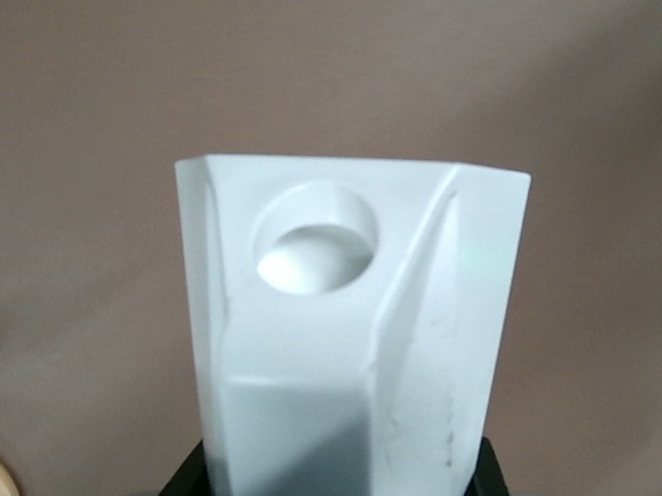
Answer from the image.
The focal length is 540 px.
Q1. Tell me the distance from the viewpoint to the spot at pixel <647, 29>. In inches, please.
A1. I'd say 21.1 in.

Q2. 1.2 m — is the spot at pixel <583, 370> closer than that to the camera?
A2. Yes.

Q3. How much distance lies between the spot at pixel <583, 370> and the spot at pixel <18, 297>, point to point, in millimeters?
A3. Estimated: 556 mm.

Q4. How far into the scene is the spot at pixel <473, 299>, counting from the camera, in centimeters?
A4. That's 11.4 cm.

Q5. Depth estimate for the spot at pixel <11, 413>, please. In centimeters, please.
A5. It's about 49.7 cm away.

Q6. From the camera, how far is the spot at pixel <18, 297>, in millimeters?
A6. Maybe 493 mm.

